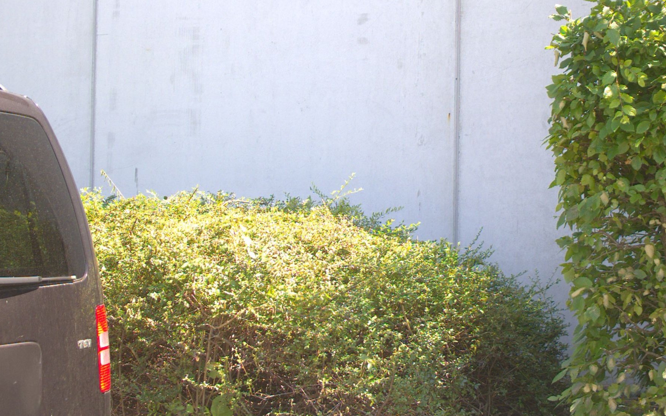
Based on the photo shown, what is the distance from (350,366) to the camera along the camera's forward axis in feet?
16.3

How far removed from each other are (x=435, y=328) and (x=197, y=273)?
980 mm

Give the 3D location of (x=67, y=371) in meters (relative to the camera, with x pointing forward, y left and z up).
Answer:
(3.99, 0.82, -0.50)

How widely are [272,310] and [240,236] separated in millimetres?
486

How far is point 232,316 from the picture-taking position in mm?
5088

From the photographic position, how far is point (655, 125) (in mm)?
4361

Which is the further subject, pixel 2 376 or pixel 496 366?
pixel 496 366

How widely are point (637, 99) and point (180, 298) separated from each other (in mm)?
2031

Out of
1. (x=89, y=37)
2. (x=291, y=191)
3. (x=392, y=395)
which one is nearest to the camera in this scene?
(x=392, y=395)

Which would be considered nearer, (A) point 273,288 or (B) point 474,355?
(A) point 273,288

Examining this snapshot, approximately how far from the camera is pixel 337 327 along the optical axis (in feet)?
16.2

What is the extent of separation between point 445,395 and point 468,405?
372 mm

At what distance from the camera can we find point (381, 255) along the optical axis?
575 centimetres

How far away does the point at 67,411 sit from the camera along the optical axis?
399 cm

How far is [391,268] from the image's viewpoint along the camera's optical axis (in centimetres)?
545

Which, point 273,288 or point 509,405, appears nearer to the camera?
point 273,288

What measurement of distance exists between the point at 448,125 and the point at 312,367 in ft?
9.21

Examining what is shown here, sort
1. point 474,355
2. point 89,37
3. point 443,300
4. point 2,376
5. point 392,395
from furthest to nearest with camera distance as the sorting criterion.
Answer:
point 89,37, point 474,355, point 443,300, point 392,395, point 2,376

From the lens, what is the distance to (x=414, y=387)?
4936 millimetres

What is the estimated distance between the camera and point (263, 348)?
200 inches

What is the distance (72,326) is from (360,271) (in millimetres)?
1394

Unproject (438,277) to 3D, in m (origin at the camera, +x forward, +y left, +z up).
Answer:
(5.27, -0.43, -0.28)

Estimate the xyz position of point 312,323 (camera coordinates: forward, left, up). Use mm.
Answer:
(4937, 81, -441)
